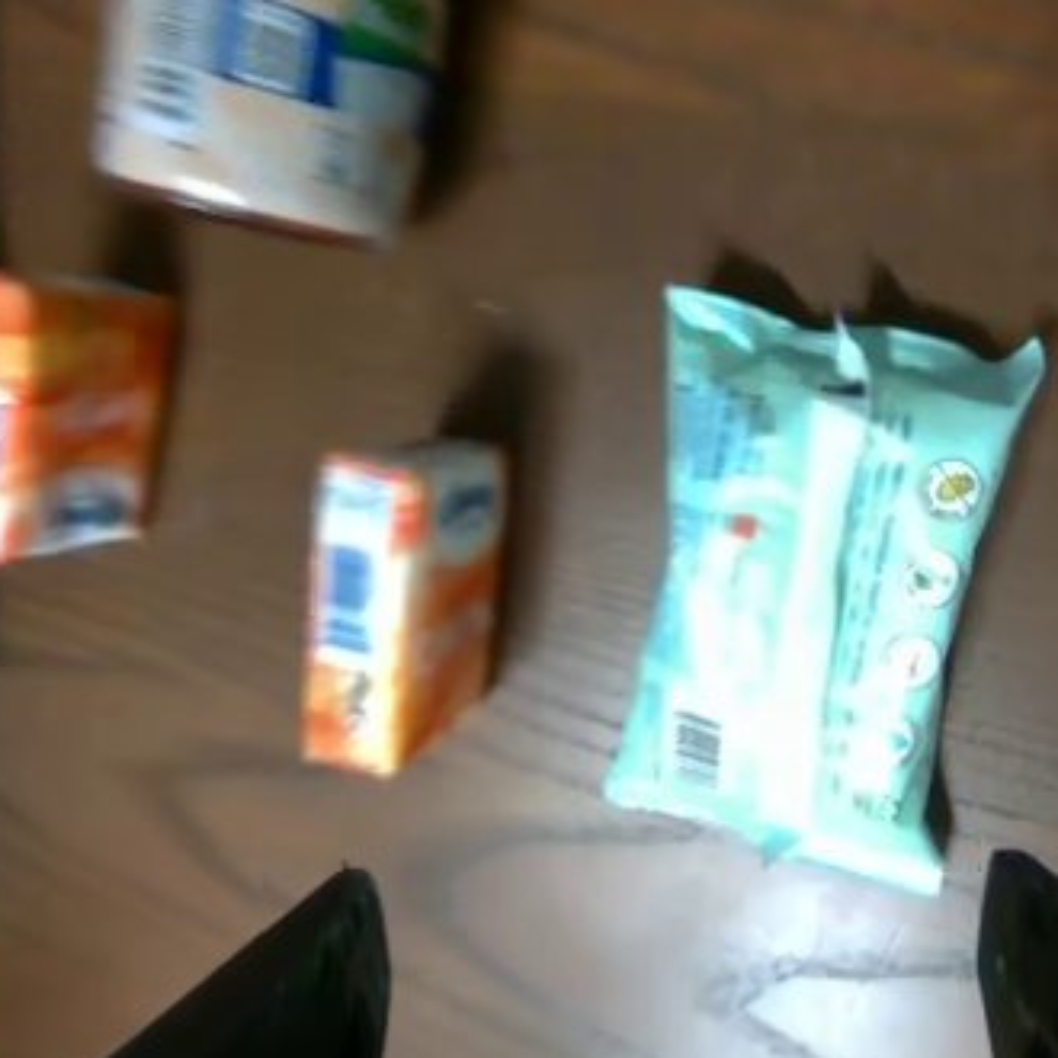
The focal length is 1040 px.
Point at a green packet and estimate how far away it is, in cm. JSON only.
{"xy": [841, 431], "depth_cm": 21.7}
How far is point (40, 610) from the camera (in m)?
0.334
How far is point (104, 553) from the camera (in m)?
0.321
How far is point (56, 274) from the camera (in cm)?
30.6
